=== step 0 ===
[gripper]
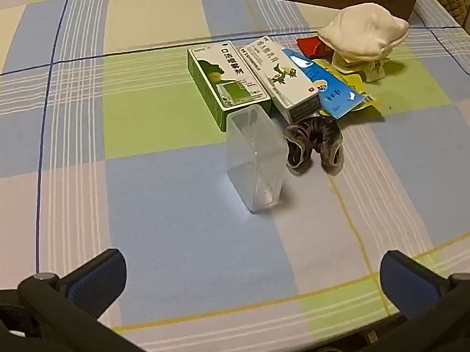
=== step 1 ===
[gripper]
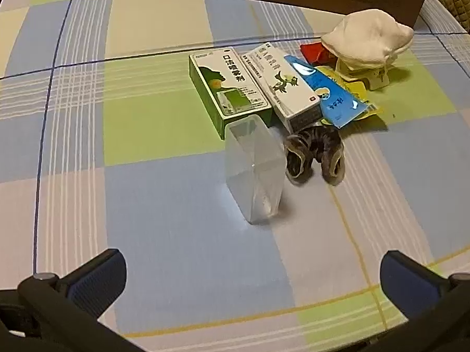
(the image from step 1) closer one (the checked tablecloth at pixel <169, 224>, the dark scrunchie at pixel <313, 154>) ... checked tablecloth
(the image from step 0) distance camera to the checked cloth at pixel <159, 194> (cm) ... 36.2
